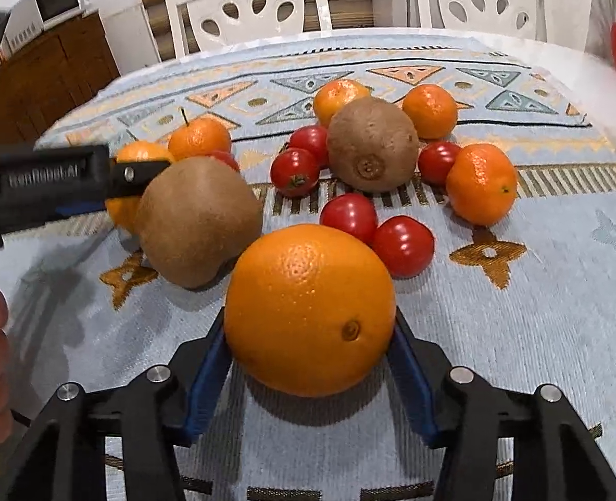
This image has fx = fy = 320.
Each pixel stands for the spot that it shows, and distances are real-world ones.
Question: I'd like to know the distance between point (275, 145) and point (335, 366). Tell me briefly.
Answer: That's roughly 18.1 cm.

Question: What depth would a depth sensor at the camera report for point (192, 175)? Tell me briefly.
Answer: That's 13.4 cm.

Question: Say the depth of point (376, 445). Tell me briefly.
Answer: 10.2 cm, roughly.

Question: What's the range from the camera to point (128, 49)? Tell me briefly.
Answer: Its depth is about 145.2 cm.

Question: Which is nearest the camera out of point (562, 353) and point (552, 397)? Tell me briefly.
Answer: point (552, 397)

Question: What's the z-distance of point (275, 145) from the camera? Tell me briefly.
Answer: I'd estimate 22.9 cm.

